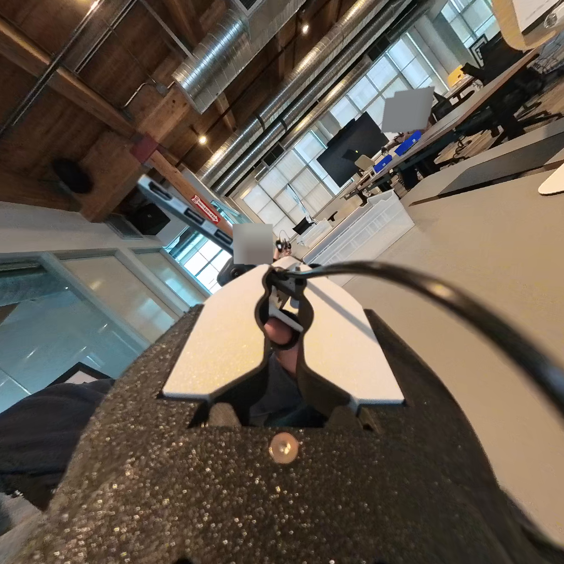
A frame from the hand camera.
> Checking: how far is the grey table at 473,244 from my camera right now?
Estimated at 33.9 centimetres.
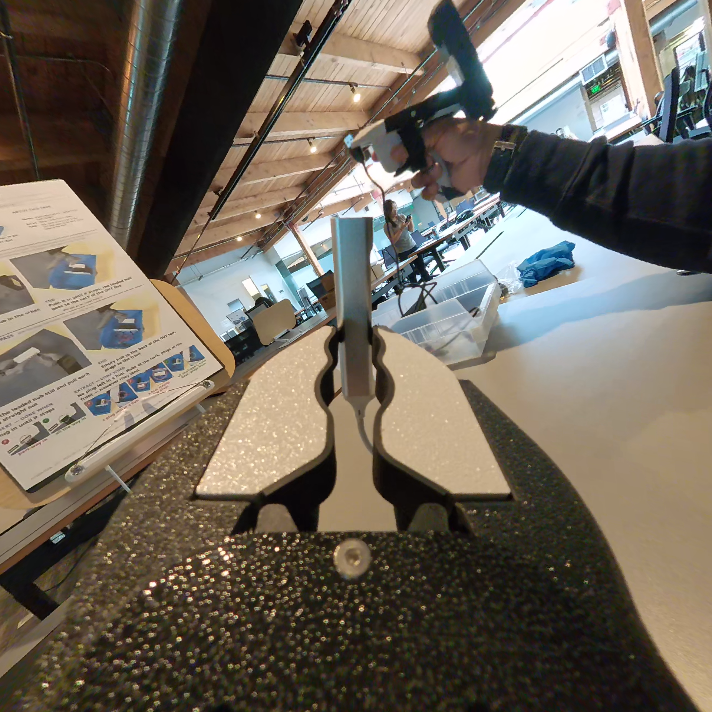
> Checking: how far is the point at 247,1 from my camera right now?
Estimated at 181.6 centimetres.
